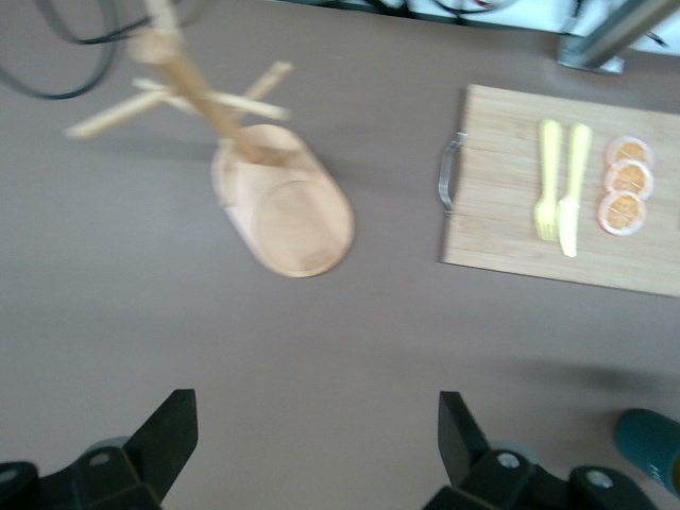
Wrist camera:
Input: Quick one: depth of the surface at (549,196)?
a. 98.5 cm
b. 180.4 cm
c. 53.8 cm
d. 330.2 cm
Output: c. 53.8 cm
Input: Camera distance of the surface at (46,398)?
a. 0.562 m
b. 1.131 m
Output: a. 0.562 m
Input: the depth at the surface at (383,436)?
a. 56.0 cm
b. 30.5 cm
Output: a. 56.0 cm
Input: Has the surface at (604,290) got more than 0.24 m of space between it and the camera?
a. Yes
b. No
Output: a. Yes
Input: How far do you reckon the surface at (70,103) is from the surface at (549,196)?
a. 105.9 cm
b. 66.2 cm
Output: b. 66.2 cm
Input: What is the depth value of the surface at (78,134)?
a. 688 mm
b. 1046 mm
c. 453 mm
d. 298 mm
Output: d. 298 mm
